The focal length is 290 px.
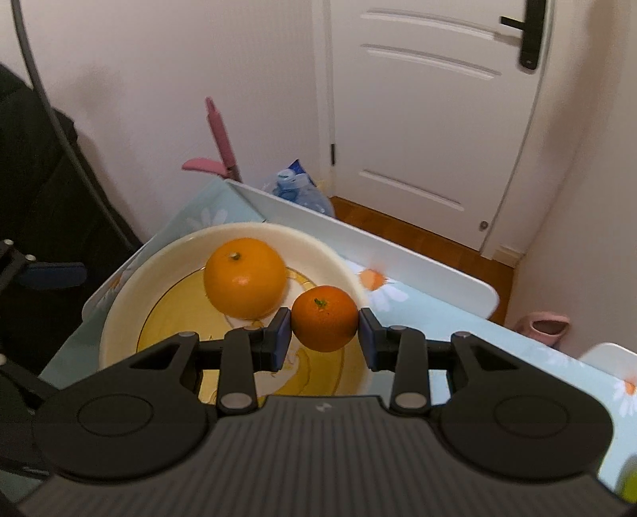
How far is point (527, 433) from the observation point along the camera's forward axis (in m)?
0.038

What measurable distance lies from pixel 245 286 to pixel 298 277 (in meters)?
0.059

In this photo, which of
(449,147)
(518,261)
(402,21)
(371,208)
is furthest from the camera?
(371,208)

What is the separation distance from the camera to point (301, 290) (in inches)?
9.21

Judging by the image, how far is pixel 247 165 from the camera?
0.982 metres

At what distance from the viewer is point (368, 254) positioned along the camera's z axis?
0.240 metres

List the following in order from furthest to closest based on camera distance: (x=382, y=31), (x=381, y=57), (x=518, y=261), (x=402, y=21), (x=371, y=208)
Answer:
(x=371, y=208) → (x=518, y=261) → (x=381, y=57) → (x=382, y=31) → (x=402, y=21)

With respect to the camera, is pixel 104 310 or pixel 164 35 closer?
pixel 104 310

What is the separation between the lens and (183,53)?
0.580 meters

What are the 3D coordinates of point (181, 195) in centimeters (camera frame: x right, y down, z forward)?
(-40.4, -14.0, 78.8)

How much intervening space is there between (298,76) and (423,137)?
524 millimetres

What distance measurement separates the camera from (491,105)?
787mm

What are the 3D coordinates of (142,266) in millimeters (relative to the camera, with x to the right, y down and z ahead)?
(-152, 19, 220)

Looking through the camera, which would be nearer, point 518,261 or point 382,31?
point 382,31

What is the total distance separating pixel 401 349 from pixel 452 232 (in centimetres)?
128.9

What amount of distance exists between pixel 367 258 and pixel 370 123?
1.015m

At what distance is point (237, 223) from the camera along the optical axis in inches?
9.91

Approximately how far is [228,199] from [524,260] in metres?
1.224

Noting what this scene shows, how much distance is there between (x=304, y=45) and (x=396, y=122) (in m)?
0.460

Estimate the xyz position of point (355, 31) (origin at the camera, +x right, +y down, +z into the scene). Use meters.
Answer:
(0.124, -0.766, 0.866)

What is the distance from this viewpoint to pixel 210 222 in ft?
0.868

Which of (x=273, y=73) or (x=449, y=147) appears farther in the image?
(x=449, y=147)

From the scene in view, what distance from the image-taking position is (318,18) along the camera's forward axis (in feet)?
2.880
